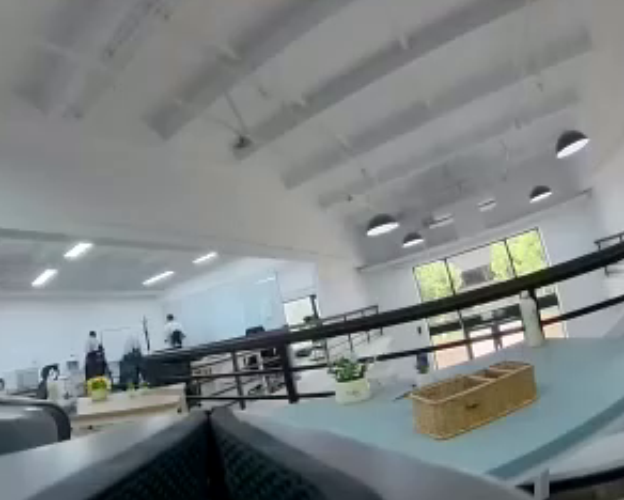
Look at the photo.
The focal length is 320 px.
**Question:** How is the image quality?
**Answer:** The room is brightly lit, but the picture is soft and somewhat blurry, with wide-angle distortion.

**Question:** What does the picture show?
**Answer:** A tilted view of a large, white-walled indoor space with a wicker basket and a small plant on a pale blue-green surface, and people working in the background.

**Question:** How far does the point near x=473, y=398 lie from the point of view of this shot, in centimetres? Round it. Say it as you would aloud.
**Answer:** seventy centimetres

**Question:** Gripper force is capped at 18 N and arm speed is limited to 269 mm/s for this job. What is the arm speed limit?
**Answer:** 269 mm/s

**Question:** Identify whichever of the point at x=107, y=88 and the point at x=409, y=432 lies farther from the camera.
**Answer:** the point at x=107, y=88

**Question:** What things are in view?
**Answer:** A wicker basket, potted plants, a pale blue-green tabletop, dark railings, pendant lamps, windows and a few people in the background.

